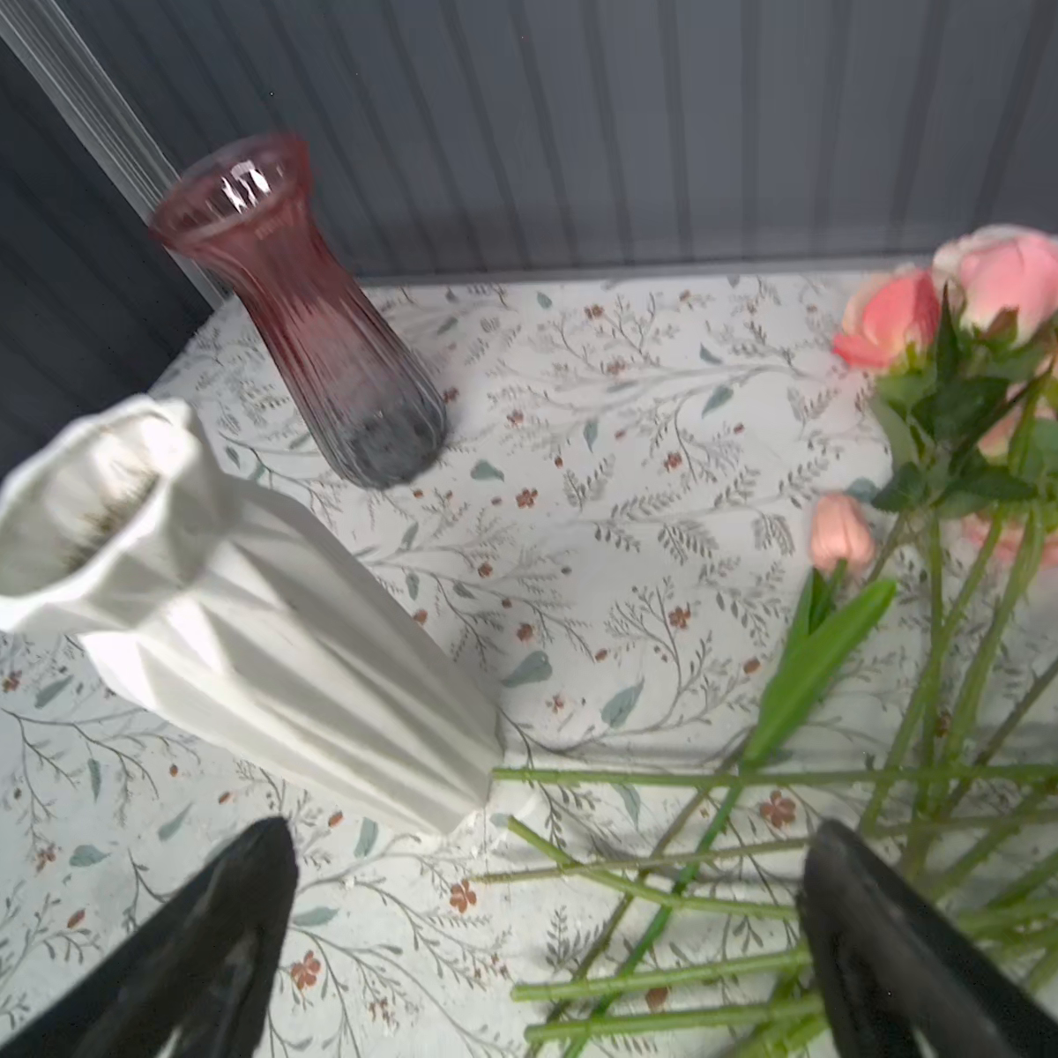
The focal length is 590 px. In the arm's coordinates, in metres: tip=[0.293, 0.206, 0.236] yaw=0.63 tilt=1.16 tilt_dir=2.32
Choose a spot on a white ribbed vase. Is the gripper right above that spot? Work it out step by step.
White ribbed vase: pixel (228, 619)
Where the gripper would land: (675, 961)
Offset right in the image ≈ -0.101 m
Offset up in the image ≈ 0.067 m
Image right, in the arm's axes = (cos(yaw), sin(yaw)) = (cos(0.63), sin(0.63)) = (0.808, 0.589)
Image up, in the arm's axes = (-sin(yaw), cos(yaw)) = (-0.589, 0.808)
Move = offset right × image right + offset up × image up = -0.101 × (0.808, 0.589) + 0.067 × (-0.589, 0.808) = (-0.121, -0.005) m
Target = tip + move = (0.293, 0.206) + (-0.121, -0.005) = (0.172, 0.201) m
Distance to move = √((-0.121)² + (-0.005)²) = 0.121 m
Lined up (within 0.02 m)? 0.121 ≥ 0.02, so no
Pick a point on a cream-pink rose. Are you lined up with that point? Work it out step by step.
Cream-pink rose: pixel (892, 314)
Where the gripper would land: (675, 961)
Offset right in the image ≈ 0.184 m
Offset up in the image ≈ 0.305 m
Image right, in the arm's axes = (cos(yaw), sin(yaw)) = (cos(0.63), sin(0.63)) = (0.808, 0.589)
Image up, in the arm's axes = (-sin(yaw), cos(yaw)) = (-0.589, 0.808)
Move = offset right × image right + offset up × image up = 0.184 × (0.808, 0.589) + 0.305 × (-0.589, 0.808) = (-0.031, 0.355) m
Target = tip + move = (0.293, 0.206) + (-0.031, 0.355) = (0.262, 0.561) m
Distance to move = √((-0.031)² + 0.355²) = 0.356 m
Lined up (within 0.02 m)? 0.356 ≥ 0.02, so no
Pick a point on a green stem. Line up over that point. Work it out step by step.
Green stem: pixel (786, 960)
Where the gripper would land: (675, 961)
Offset right in the image ≈ 0.046 m
Offset up in the image ≈ -0.001 m
Image right, in the arm's axes = (cos(yaw), sin(yaw)) = (cos(0.63), sin(0.63)) = (0.808, 0.589)
Image up, in the arm's axes = (-sin(yaw), cos(yaw)) = (-0.589, 0.808)
Move = offset right × image right + offset up × image up = 0.046 × (0.808, 0.589) + (-0.001) × (-0.589, 0.808) = (0.038, 0.026) m
Target = tip + move = (0.293, 0.206) + (0.038, 0.026) = (0.331, 0.232) m
Distance to move = √(0.038² + 0.026²) = 0.046 m
Already lined up (within 0.02 m)? 0.046 ≥ 0.02, so no
